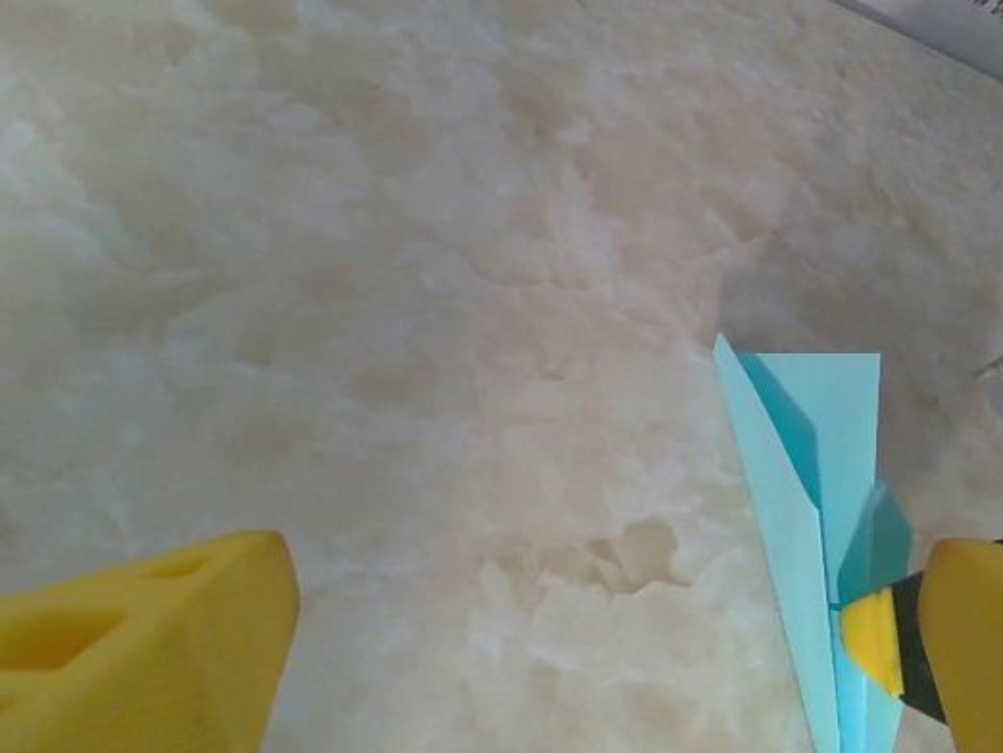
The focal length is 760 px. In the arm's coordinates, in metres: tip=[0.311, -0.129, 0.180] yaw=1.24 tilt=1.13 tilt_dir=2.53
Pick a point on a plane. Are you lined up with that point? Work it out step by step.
Plane: at (817, 485)
Where the gripper would land if lowered straight down: (306, 699)
Offset right in the image ≈ 0.165 m
Offset up in the image ≈ 0.080 m
Image right, in the arm's axes = (cos(yaw), sin(yaw)) = (cos(1.24), sin(1.24)) = (0.325, 0.946)
Image up, in the arm's axes = (-sin(yaw), cos(yaw)) = (-0.946, 0.325)
Move = offset right × image right + offset up × image up = 0.165 × (0.325, 0.946) + 0.080 × (-0.946, 0.325) = (-0.022, 0.182) m
Target = tip + move = (0.311, -0.129) + (-0.022, 0.182) = (0.289, 0.053) m
Distance to move = √((-0.022)² + 0.182²) = 0.183 m
Lined up (within 0.02 m)? 0.183 ≥ 0.02, so no
